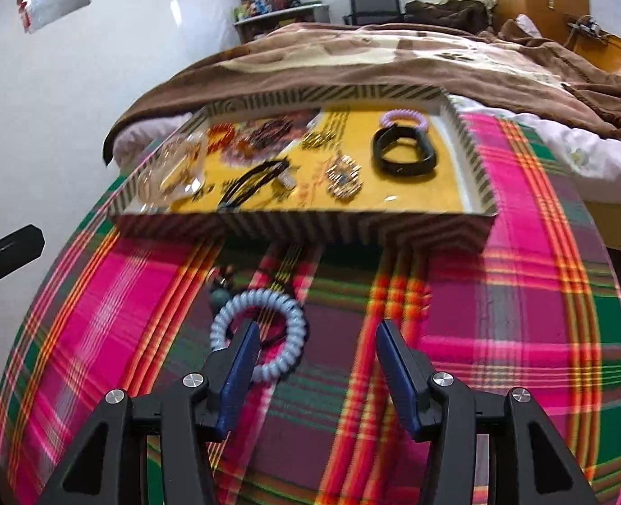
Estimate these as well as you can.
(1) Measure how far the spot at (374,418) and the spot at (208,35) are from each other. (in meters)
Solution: Straight line: 2.374 m.
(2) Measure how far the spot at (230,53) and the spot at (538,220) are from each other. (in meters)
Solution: Straight line: 1.037 m.
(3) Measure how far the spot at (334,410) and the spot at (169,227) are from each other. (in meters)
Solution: Straight line: 0.179 m.
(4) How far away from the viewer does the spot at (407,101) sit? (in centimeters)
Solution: Roughly 28.5 cm.
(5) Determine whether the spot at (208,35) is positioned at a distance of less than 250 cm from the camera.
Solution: yes
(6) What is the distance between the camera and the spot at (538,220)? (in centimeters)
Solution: That's 16.1 cm.
